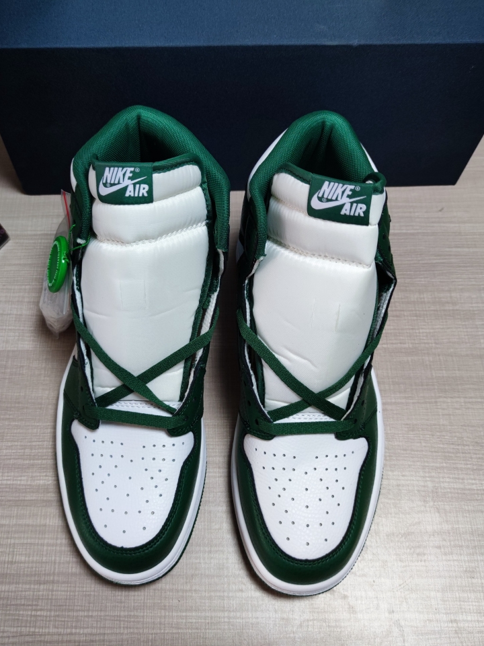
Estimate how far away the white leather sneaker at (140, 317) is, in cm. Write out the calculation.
Opposite edges: (155, 109), (128, 585)
Physical size parallel to the image plane ≈ 29.5 cm
Apparent size = sqrt((155 - 128)^2 + (585 - 109)^2) = 477 px
Focal length ≈ 600 px
Depth = focal length * physical size / apparent size = 600 * 29.5 / 477 = 37.1 cm
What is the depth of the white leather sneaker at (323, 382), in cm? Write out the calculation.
Opposite edges: (320, 111), (305, 594)
Physical size parallel to the image plane ≈ 29.9 cm
Apparent size = sqrt((320 - 305)^2 + (594 - 111)^2) = 483 px
Depth = focal length * physical size / apparent size = 600 * 29.9 / 483 = 37.1 cm
